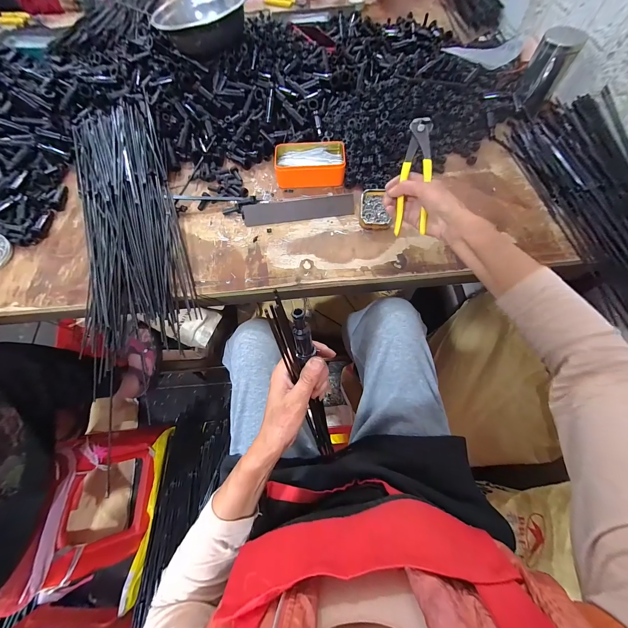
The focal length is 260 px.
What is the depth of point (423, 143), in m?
0.392
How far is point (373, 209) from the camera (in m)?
0.510
